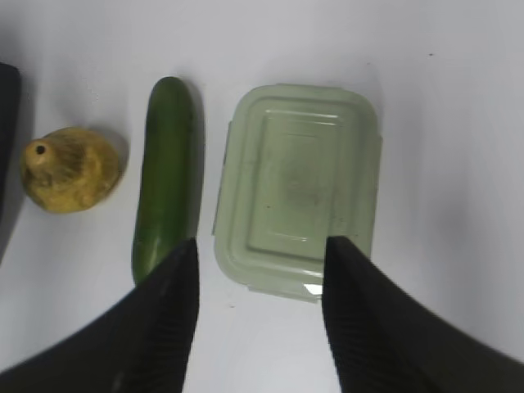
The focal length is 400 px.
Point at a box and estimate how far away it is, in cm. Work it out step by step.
Location: (297, 189)
Endpoints: (286, 297), (308, 85)
Size in pixels = sqrt((308 - 286)^2 + (297 - 85)^2) = 213 px
Physical size ≈ 14.5 cm
Depth = focal length * physical size / size in pixels = 400 * 14.5 / 213 = 27.2 cm
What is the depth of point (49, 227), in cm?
36.4
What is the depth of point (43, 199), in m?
0.311
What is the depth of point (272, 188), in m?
0.271
